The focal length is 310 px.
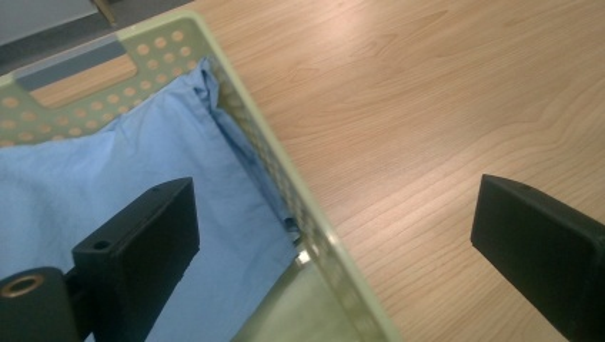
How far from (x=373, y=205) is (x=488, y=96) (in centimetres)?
16.2

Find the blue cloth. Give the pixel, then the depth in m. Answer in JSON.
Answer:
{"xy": [107, 187], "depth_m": 0.252}

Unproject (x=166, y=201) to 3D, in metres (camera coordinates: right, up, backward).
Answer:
(-0.035, -0.008, -0.078)

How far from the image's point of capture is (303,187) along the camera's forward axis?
173 mm

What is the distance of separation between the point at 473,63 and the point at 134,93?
0.33 m

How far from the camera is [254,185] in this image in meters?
0.24

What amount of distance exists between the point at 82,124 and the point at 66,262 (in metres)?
0.13

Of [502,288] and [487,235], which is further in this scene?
[502,288]

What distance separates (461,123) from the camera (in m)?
0.28

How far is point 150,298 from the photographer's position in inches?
2.80

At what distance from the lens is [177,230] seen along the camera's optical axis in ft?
0.27

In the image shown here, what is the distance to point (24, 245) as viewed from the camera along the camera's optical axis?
20.9 cm

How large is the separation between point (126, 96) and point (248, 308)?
21.3 centimetres

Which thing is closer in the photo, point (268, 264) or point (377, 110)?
point (268, 264)

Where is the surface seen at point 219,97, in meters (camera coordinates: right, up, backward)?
(-0.075, 0.065, -0.274)

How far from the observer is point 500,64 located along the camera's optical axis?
12.24 inches

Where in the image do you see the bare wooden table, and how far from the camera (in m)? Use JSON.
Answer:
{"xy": [430, 107], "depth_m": 0.292}

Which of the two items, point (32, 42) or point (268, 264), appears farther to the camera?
point (32, 42)

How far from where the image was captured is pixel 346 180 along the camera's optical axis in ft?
0.86

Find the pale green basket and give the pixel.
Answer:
(246, 120)
